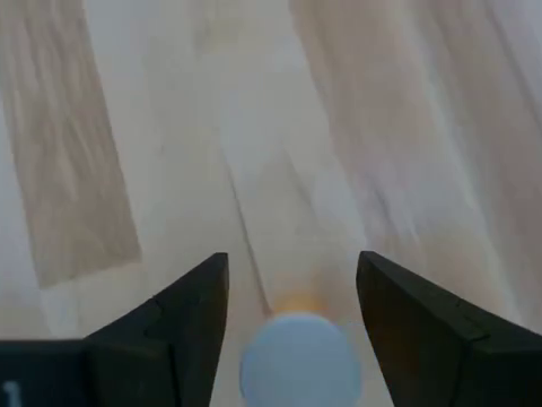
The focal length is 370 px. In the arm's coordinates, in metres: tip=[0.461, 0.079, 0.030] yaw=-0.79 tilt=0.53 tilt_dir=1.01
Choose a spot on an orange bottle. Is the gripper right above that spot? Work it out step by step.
Orange bottle: pixel (298, 353)
Where the gripper would land: (300, 267)
Error right in the image: about 0.001 m
Error up in the image: about -0.019 m
Image right, in the arm's axes = (cos(yaw), sin(yaw)) = (cos(-0.79), sin(-0.79)) = (0.704, -0.710)
Image up, in the arm's axes = (-sin(yaw), cos(yaw)) = (0.710, 0.704)
Move = error right * image right + error up * image up = 0.001 * (0.704, -0.710) + (-0.019) * (0.710, 0.704) = (-0.013, -0.014) m
Target = tip + move = (0.461, 0.079) + (-0.013, -0.014) = (0.448, 0.065) m
Length of the move = sqrt((-0.013)^2 + (-0.014)^2) = 0.019 m
Lined up (within 0.02 m)? 0.019 < 0.02, so yes
